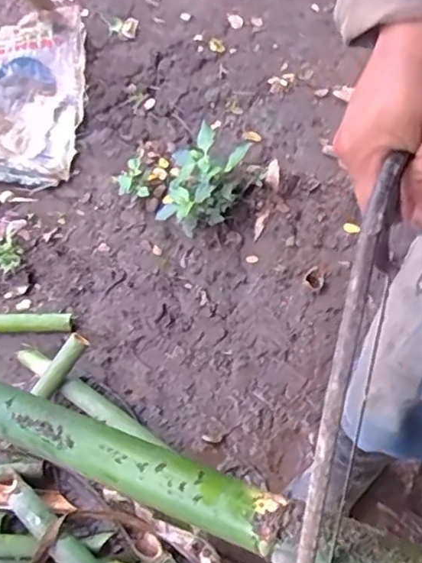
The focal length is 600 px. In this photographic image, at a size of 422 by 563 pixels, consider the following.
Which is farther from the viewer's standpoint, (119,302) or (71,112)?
(71,112)

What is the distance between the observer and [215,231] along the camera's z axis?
1.396m

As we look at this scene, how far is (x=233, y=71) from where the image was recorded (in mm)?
1654

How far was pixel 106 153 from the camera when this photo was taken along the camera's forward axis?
1502 mm

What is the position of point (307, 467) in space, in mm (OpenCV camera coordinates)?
(178, 341, 1087)

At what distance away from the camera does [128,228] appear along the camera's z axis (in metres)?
1.402

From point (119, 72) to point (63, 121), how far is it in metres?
0.218

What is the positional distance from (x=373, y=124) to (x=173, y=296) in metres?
1.009

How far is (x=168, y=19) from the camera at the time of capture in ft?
5.653

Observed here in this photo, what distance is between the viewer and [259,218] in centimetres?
143.2

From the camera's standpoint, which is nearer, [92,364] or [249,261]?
[92,364]

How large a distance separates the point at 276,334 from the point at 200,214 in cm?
32.5

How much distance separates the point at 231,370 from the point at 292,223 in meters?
0.402

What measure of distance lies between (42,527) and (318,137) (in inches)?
43.14

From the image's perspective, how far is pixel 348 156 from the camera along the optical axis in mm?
353

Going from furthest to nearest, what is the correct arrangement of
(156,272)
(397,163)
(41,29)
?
(41,29) → (156,272) → (397,163)

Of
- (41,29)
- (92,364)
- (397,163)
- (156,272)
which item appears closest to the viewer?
(397,163)

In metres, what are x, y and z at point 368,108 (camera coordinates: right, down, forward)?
(0.087, -0.096, 0.342)

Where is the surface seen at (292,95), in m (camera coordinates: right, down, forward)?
(0.214, -0.486, 1.619)

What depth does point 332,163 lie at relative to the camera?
148.1cm

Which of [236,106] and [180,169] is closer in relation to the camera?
[180,169]

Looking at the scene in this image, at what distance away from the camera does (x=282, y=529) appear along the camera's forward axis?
45.8 cm

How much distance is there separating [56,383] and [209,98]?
34.28 inches
